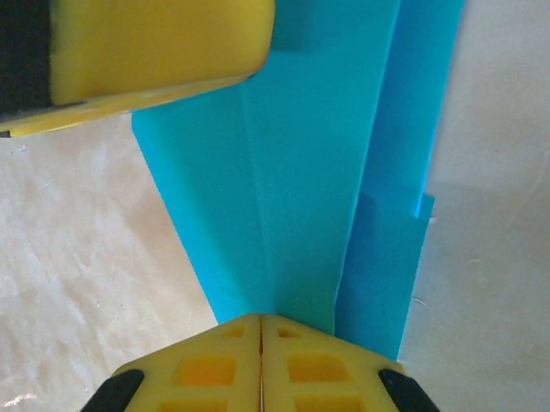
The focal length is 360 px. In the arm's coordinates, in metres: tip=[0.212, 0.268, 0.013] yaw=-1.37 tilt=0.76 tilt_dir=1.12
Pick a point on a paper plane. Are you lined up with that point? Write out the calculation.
Paper plane: at (315, 156)
Going straight down, the gripper lands at: (273, 326)
Gap right in the image: about 0.013 m
Gap up in the image: about 0.045 m
Image right, in the arm's axes = (cos(yaw), sin(yaw)) = (cos(-1.37), sin(-1.37)) = (0.199, -0.980)
Image up, in the arm's axes = (-sin(yaw), cos(yaw)) = (0.980, 0.199)
Move = gap right * image right + gap up * image up = 0.013 * (0.199, -0.980) + 0.045 * (0.980, 0.199) = (0.047, -0.004) m
Target = tip + move = (0.212, 0.268) + (0.047, -0.004) = (0.259, 0.264) m
Length of the move = sqrt(0.047^2 + (-0.004)^2) = 0.047 m
Lined up (within 0.02 m)? 0.047 >= 0.02, so no
